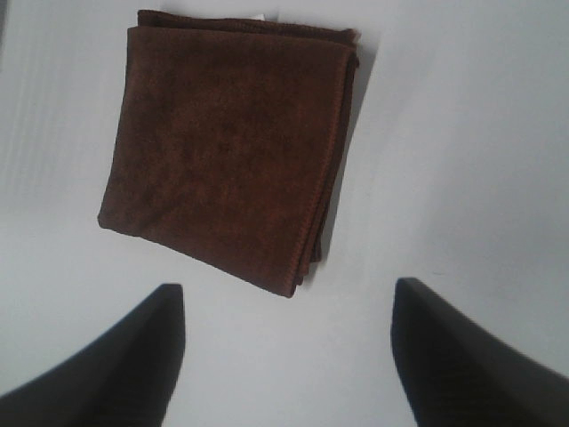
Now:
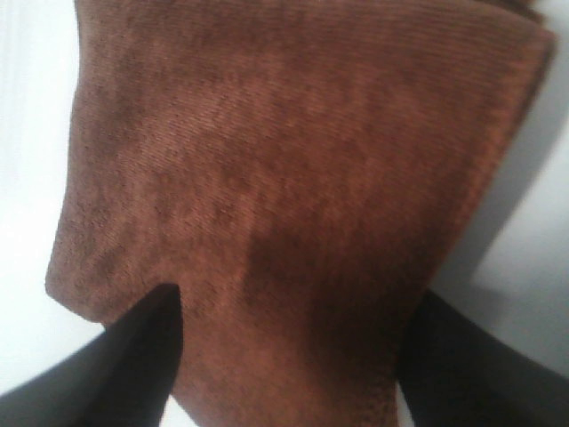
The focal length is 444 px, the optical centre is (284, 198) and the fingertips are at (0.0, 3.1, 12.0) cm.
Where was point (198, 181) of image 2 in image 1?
[209, 135]
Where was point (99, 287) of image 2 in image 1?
[142, 210]
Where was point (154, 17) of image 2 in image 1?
[186, 53]
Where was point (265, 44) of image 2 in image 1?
[246, 63]
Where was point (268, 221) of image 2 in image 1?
[248, 145]
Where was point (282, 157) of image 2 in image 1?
[254, 113]
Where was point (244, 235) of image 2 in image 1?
[236, 155]
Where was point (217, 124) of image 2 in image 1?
[220, 104]
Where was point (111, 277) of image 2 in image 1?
[151, 202]
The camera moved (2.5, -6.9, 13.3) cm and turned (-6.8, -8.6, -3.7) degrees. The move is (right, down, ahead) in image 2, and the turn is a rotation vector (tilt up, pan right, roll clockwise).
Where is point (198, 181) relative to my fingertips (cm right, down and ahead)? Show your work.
In image 1: (209, 135)
Lens distortion: small
Corrected for the turn = (209, 135) rotated by (6.8, 8.6, 3.7) degrees = (281, 79)
Parallax in y = 79 - 181 = -102 px
Pixels from centre = 79 - 198 = -119 px
Depth = (focal length · move down - pixels from centre · move ahead) / parallax = (444 · (-6.9) - (-119) · 13.3) / (-102) = (-3063.6 - (-1582.7)) / (-102) = -1480.9 / (-102) = 14.5 cm
Right of the camera = (x - centre x) · depth / focal length = (198 - 284) · 14.5 / 444 = -2.8 cm
Down from the camera = (y - centre y) · depth / focal length = (181 - 198) · 14.5 / 444 = -0.6 cm
Offset = (right, down, depth) - fingertips = (-2.8, -0.6, 14.5) - (0.0, 3.1, 12.0) = (-2.8, -3.7, 2.5) cm
Would closing now pinch that exact spot? no
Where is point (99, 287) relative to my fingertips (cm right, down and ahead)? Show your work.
In image 1: (142, 210)
Lens distortion: small
Corrected for the turn = (142, 210) rotated by (6.8, 8.6, 3.7) degrees = (213, 151)
Parallax in y = 151 - 287 = -136 px
Pixels from centre = 151 - 198 = -47 px
Depth = (focal length · move down - pixels from centre · move ahead) / parallax = (444 · (-6.9) - (-47) · 13.3) / (-136) = (-3063.6 - (-625.1)) / (-136) = -2438.5 / (-136) = 17.9 cm
Right of the camera = (x - centre x) · depth / focal length = (99 - 284) · 17.9 / 444 = -7.5 cm
Down from the camera = (y - centre y) · depth / focal length = (287 - 198) · 17.9 / 444 = 3.6 cm
Offset = (right, down, depth) - fingertips = (-7.5, 3.6, 17.9) - (0.0, 3.1, 12.0) = (-7.5, 0.5, 5.9) cm
Would closing now pinch that exact spot? no
